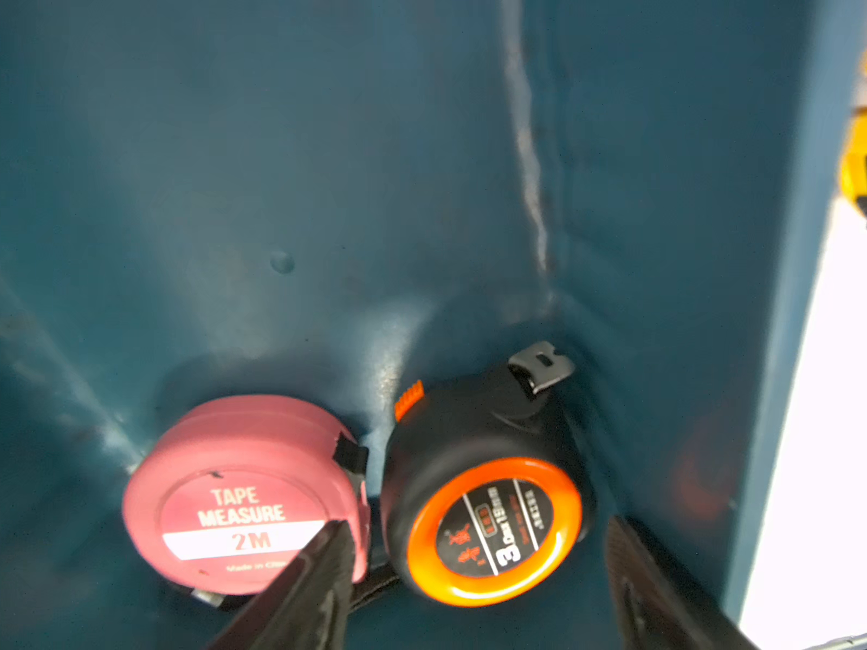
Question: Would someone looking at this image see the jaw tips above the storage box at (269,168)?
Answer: No.

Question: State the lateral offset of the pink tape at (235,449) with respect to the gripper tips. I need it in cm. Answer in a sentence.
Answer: The lateral move that lines the hand up with the pink tape at (235,449) is 5.7cm to the left.

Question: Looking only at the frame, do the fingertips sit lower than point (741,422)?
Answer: Yes.

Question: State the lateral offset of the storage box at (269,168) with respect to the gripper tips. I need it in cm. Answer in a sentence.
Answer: The lateral move that lines the hand up with the storage box at (269,168) is 4.4cm to the left.

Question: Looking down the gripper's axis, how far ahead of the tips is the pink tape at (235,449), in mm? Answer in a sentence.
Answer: In the pointing direction, the distance still to close between the jaws and the pink tape at (235,449) is 5mm.

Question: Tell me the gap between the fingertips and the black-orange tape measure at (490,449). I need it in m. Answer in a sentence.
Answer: The gap between the jaw tips and the black-orange tape measure at (490,449) is about 0.027m.

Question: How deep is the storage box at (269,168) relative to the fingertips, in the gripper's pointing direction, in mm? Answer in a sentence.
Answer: The forward offset of the storage box at (269,168) from the gripper's fingertips along the approach axis is 26mm.

